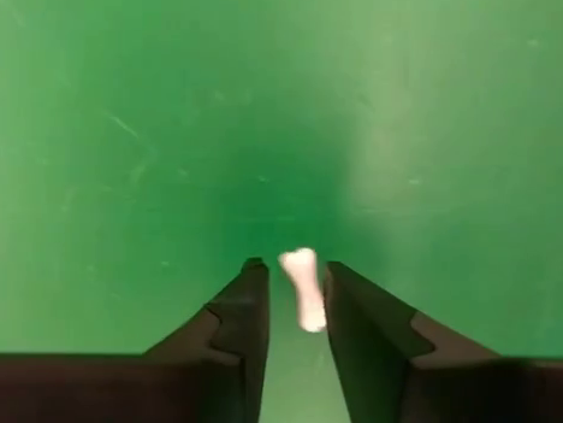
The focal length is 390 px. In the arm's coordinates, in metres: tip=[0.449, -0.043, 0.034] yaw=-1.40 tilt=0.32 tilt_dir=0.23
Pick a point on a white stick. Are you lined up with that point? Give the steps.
White stick: at (302, 288)
Spot straight below the gripper: (293, 262)
Gap right in the picture ≈ 0.003 m
Gap up in the picture ≈ -0.010 m
Picture right, in the arm's axes = (cos(yaw), sin(yaw)) = (cos(-1.40), sin(-1.40)) = (0.170, -0.985)
Picture up, in the arm's axes = (-sin(yaw), cos(yaw)) = (0.985, 0.170)
Move = gap right * picture right + gap up * picture up = 0.003 * (0.170, -0.985) + (-0.010) * (0.985, 0.170) = (-0.009, -0.005) m
Goal = tip + move = (0.449, -0.043) + (-0.009, -0.005) = (0.440, -0.048) m
Length of the move = sqrt((-0.009)^2 + (-0.005)^2) = 0.010 m
Lined up (within 0.02 m)? 0.010 < 0.02, so yes
